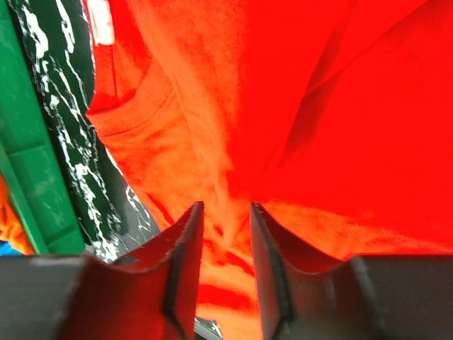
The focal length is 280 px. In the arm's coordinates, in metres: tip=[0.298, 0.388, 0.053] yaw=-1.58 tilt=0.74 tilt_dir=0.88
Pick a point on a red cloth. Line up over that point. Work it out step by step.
Red cloth: pixel (307, 109)
Spot straight below the gripper: (247, 193)
Offset right in the image ≈ 0.028 m
Offset up in the image ≈ 0.050 m
Image right, in the arm's axes = (cos(yaw), sin(yaw)) = (cos(-1.58), sin(-1.58)) = (-0.009, -1.000)
Image up, in the arm's axes = (-sin(yaw), cos(yaw)) = (1.000, -0.009)
Move = offset right × image right + offset up × image up = 0.028 × (-0.009, -1.000) + 0.050 × (1.000, -0.009) = (0.050, -0.028) m
New position = tip + move = (0.298, 0.388) + (0.050, -0.028) = (0.348, 0.360) m
Distance to move = √(0.050² + (-0.028)²) = 0.057 m
Lined up already (within 0.02 m)? 0.057 ≥ 0.02, so no
